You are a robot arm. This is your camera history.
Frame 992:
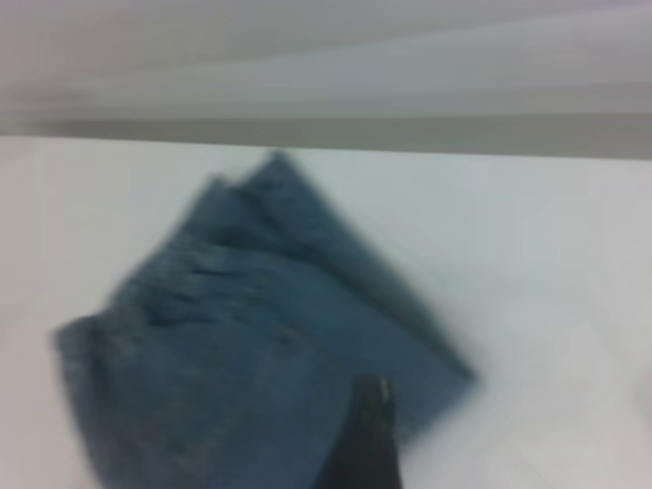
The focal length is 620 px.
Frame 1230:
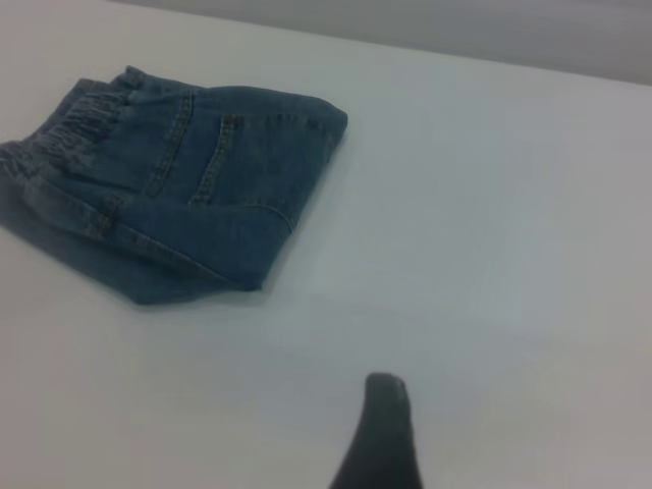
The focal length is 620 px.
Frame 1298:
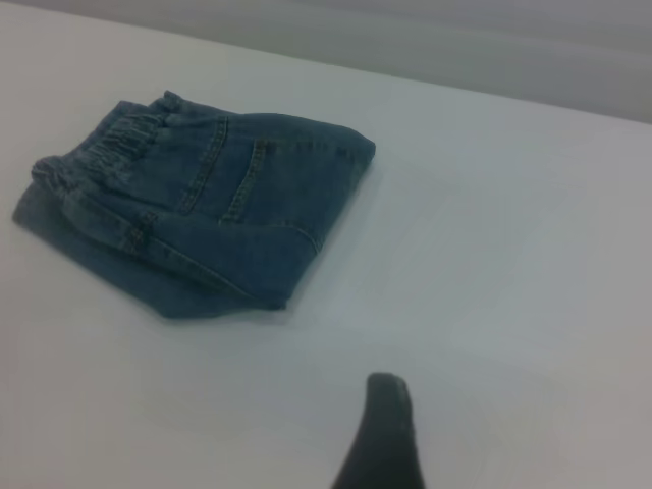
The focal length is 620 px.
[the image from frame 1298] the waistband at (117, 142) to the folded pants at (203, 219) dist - 14 centimeters
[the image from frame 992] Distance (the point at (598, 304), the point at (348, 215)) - 17 centimeters
